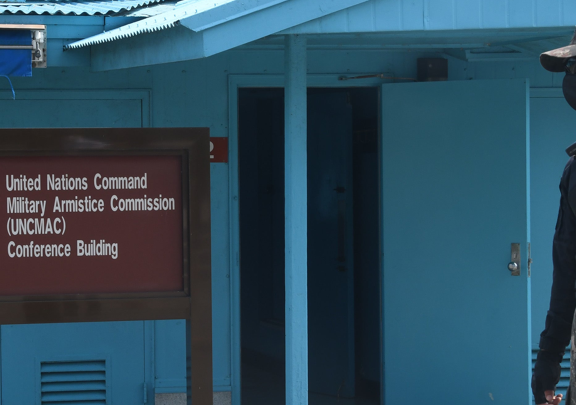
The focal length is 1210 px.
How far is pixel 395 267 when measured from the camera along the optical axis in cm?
886

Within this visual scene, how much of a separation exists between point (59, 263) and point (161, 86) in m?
2.47

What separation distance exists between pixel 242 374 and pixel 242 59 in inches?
150

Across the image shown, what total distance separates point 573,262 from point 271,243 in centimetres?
854

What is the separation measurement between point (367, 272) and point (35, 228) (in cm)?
464

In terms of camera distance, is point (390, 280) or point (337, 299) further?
point (337, 299)

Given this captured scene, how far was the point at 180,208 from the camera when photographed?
6651mm

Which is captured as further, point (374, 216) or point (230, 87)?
point (374, 216)

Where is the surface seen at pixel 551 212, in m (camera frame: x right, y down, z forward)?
(1.97, 0.08, 9.12)

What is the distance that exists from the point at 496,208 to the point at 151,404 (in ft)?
9.23

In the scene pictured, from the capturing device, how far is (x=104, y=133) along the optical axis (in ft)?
21.3

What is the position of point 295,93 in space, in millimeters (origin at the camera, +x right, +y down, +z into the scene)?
(40, -621, 6894)

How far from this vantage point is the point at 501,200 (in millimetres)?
8557

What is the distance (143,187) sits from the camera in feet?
21.7

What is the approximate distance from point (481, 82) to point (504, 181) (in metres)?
0.71

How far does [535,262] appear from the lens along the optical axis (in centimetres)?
887

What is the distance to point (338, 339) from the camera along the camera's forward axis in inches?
418

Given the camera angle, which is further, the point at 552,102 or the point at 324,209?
the point at 324,209

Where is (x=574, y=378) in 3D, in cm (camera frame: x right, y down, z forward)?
(100, 62, 428)

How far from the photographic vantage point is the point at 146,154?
6.61 metres

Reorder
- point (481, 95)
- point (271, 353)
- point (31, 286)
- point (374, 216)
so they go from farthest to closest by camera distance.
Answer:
point (271, 353) → point (374, 216) → point (481, 95) → point (31, 286)

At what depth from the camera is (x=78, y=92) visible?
8.52m

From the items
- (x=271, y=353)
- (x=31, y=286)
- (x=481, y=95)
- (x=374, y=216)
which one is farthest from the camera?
(x=271, y=353)
